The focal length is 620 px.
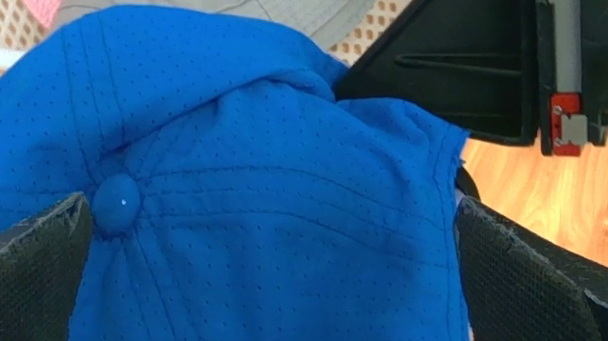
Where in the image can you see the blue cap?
(228,330)

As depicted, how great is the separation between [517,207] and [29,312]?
40.0 cm

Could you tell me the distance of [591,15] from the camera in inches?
6.41

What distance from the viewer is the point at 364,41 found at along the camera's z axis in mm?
492

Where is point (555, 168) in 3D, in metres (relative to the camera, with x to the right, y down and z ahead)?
(0.188, -0.002, 0.474)

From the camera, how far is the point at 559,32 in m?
0.172

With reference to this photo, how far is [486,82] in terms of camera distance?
209 millimetres

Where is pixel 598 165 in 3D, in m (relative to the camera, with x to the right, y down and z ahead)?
(0.223, -0.005, 0.480)

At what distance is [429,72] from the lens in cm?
21.8

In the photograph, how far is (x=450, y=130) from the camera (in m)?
0.209

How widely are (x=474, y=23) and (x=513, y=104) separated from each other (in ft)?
0.097

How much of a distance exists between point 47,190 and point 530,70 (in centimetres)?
14.2

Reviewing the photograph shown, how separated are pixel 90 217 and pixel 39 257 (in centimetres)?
3.4

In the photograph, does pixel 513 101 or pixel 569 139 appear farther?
pixel 513 101

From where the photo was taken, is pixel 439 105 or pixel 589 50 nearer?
pixel 589 50

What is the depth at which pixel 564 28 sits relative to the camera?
0.171 m

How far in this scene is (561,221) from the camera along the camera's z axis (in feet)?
1.496

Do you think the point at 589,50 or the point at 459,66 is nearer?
the point at 589,50
